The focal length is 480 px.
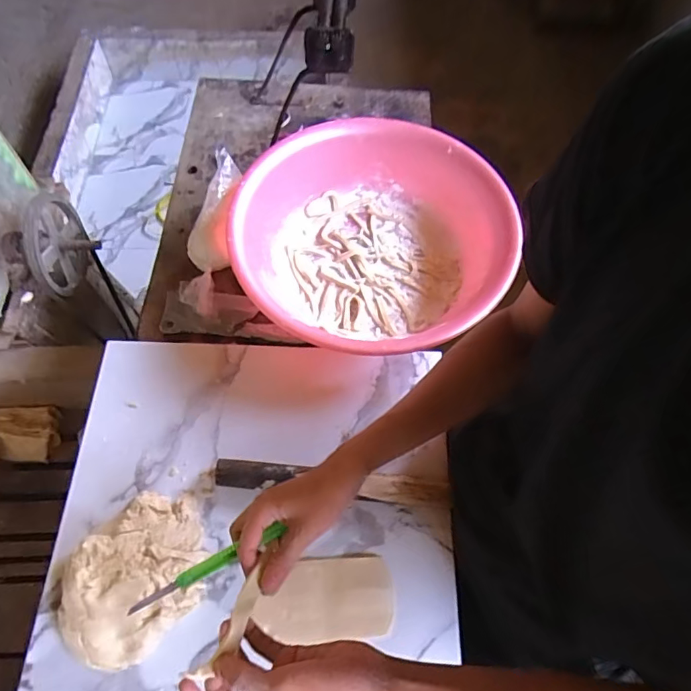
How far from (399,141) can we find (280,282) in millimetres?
316

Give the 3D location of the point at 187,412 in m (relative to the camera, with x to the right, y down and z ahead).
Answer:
(-0.221, 0.094, 0.678)

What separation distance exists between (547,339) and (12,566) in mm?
1085

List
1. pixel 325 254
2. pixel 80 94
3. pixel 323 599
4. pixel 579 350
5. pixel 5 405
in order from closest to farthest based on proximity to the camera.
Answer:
pixel 579 350, pixel 323 599, pixel 325 254, pixel 5 405, pixel 80 94

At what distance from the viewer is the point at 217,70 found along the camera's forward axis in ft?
7.13

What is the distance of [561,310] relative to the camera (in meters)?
0.34

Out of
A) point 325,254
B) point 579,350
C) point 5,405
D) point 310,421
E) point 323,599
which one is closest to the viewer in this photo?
point 579,350

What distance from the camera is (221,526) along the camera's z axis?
0.61m

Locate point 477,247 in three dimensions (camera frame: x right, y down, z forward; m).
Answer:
(0.208, -0.154, 0.765)

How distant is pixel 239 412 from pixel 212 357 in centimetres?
9.7

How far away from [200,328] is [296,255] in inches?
7.78

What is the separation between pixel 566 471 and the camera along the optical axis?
0.34m

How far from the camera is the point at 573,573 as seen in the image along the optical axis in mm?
329

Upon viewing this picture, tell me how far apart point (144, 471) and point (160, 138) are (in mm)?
1886

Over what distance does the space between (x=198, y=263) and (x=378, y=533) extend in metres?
0.49

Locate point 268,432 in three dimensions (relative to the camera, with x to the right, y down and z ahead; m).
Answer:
(-0.106, 0.120, 0.670)

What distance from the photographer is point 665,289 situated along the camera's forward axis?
24.4 cm

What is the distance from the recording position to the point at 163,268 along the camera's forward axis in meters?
0.80

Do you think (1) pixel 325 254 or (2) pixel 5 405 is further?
(2) pixel 5 405

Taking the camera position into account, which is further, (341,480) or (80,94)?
(80,94)

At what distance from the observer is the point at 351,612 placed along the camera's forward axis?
57.3 cm

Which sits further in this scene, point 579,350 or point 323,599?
point 323,599

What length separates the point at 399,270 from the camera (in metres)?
0.80
